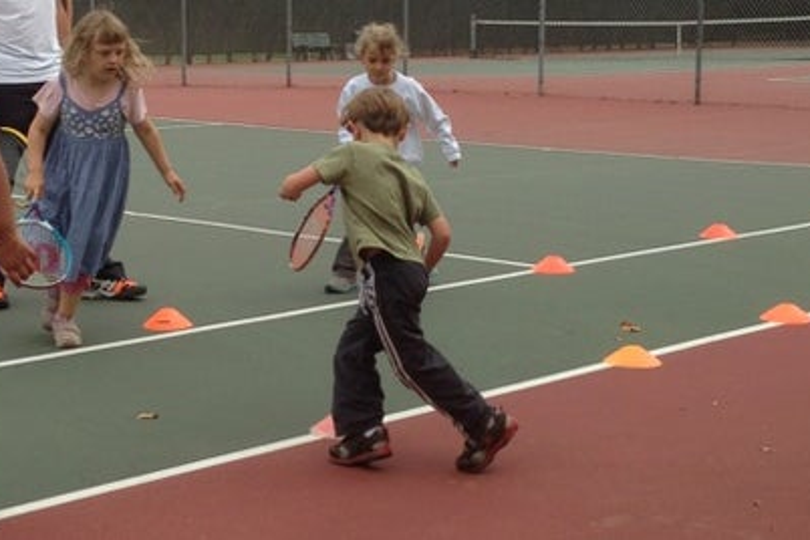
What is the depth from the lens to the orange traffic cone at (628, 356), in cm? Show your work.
Opposite edges: (603, 361), (661, 361)
True size across the line of sight ≈ 21.1 cm
Size in the image = 661 - 603 = 58 px
Focal length ≈ 1740 px
Distance = focal length * true size / size in the image = 1740 * 21.1 / 58 = 633.0 cm
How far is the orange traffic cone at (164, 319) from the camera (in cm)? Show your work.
Opposite edges: (143, 327), (190, 320)
True size across the line of sight ≈ 19.9 cm
Size in the image = sqrt((190 - 143)^2 + (327 - 320)^2) = 48 px
Distance = focal length * true size / size in the image = 1740 * 19.9 / 48 = 721.4 cm
